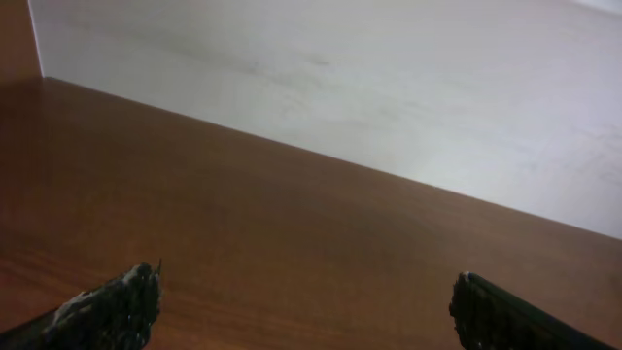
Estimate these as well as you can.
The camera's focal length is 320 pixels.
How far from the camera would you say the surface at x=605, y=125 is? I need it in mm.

560 millimetres

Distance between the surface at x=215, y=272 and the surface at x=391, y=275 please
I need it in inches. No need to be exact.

8 inches

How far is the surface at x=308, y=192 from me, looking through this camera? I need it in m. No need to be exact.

0.50 metres

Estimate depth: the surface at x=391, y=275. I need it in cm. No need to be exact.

38 centimetres

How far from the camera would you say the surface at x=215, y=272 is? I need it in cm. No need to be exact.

32 centimetres

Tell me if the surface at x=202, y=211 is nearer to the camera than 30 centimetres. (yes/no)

no

